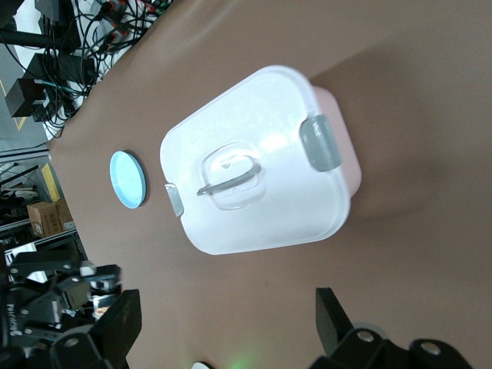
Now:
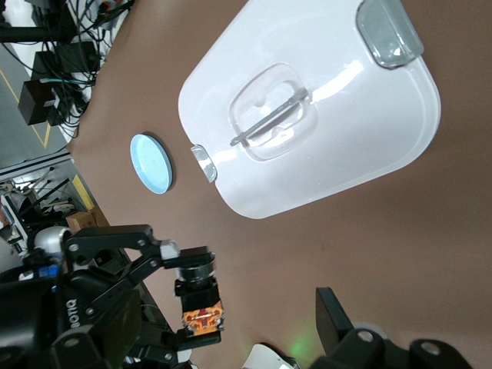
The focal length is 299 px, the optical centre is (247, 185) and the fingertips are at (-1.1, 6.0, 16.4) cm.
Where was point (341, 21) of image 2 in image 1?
[290, 128]
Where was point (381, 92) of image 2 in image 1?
[310, 184]
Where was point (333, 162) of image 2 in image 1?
[273, 224]
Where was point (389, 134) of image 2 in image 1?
[313, 215]
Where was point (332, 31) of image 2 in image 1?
[283, 132]
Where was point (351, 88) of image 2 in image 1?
[291, 175]
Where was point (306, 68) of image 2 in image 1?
[262, 151]
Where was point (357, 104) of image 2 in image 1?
[293, 187]
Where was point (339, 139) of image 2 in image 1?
[279, 209]
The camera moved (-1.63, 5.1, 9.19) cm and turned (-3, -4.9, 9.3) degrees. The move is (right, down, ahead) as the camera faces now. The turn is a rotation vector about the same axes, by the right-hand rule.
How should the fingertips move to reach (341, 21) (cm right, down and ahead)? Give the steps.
In image 1: (290, 128)
Lens distortion: small
Without the rotation = (290, 128) rotated by (3, 4.9, -9.3) degrees = (306, 102)
Shift in y = 102 - 21 = 81 px
Pixels from centre = 102 - 185 = -83 px
Depth = (focal length * move down - pixels from centre * move ahead) / shift = (299 * 5.1 - (-83) * 9.19) / 81 = (1524.9 - (-762.77)) / 81 = 2287.67 / 81 = 28.2 cm
Right of the camera ≈ 8.9 cm
Down from the camera ≈ -15.8 cm
From the fingertips = (right, down, depth) - fingertips = (8.9, -15.8, 28.2) - (-1.1, 6.0, 16.4) = (10.0, -21.8, 11.8) cm
If I closed now, would that point be between the fingertips? no
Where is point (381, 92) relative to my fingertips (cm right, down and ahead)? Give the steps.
In image 1: (310, 184)
Lens distortion: small
Without the rotation = (310, 184) rotated by (3, 4.9, -9.3) degrees = (335, 156)
Shift in y = 156 - 92 = 64 px
Pixels from centre = 156 - 185 = -29 px
Depth = (focal length * move down - pixels from centre * move ahead) / shift = (299 * 5.1 - (-29) * 9.19) / 64 = (1524.9 - (-266.51)) / 64 = 1791.41 / 64 = 28.0 cm
Right of the camera ≈ 12.7 cm
Down from the camera ≈ -8.8 cm
From the fingertips = (right, down, depth) - fingertips = (12.7, -8.8, 28.0) - (-1.1, 6.0, 16.4) = (13.8, -14.8, 11.6) cm
If I closed now, would that point be between the fingertips? no
